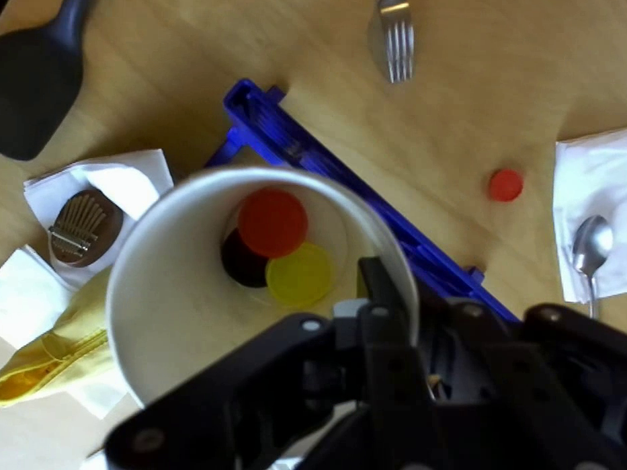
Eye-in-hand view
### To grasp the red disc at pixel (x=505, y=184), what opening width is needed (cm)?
3.4 cm

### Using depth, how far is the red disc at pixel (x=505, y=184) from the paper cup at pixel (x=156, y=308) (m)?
0.395 m

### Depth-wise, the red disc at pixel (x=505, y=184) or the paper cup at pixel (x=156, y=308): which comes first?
the paper cup

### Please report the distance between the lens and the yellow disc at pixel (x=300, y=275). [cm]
22.2 cm

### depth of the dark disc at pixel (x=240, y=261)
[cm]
22.7 cm

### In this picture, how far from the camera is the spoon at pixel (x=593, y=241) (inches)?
19.0 in

